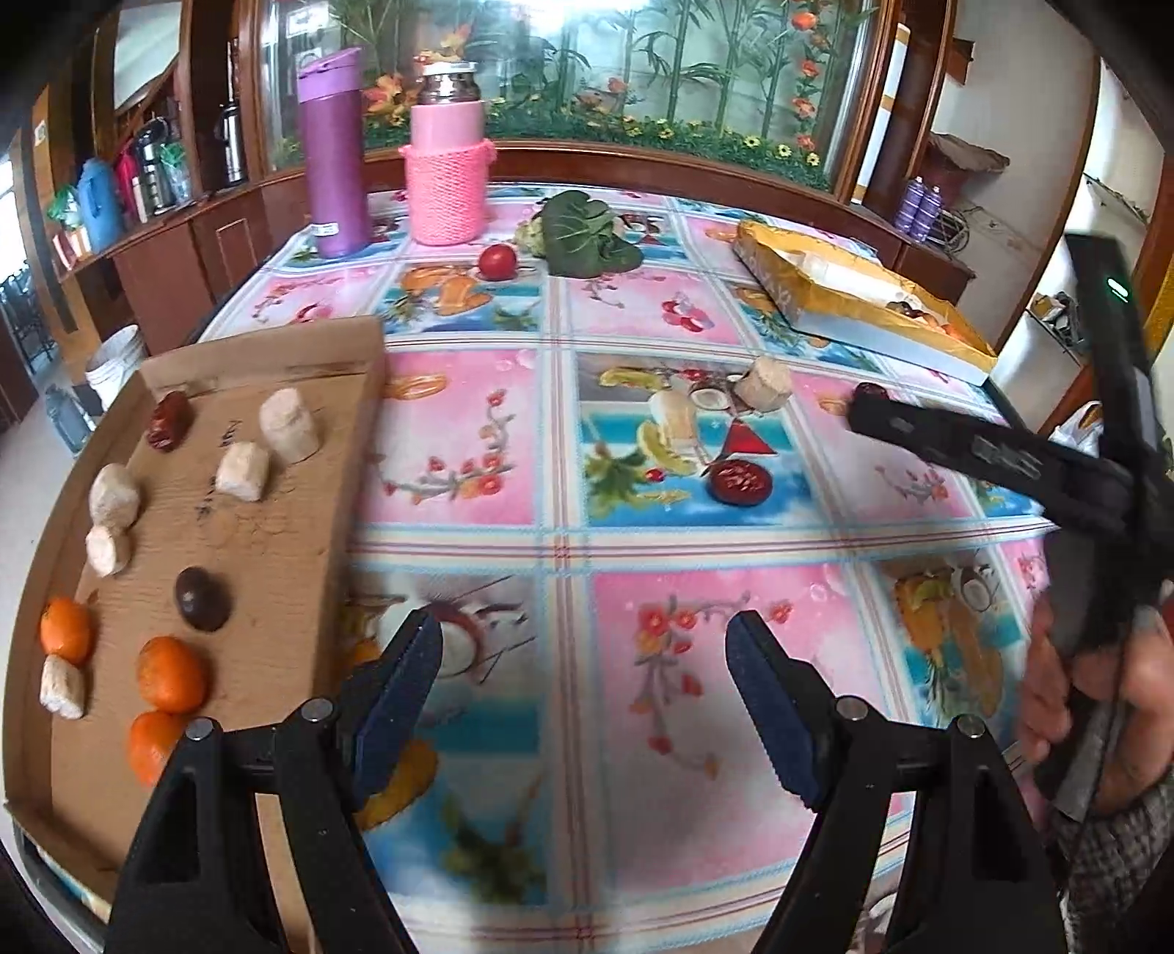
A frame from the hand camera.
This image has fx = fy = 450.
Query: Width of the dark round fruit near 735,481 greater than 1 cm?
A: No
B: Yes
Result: B
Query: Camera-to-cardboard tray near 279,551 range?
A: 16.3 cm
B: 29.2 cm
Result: A
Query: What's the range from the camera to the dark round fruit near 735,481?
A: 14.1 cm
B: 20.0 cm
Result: B
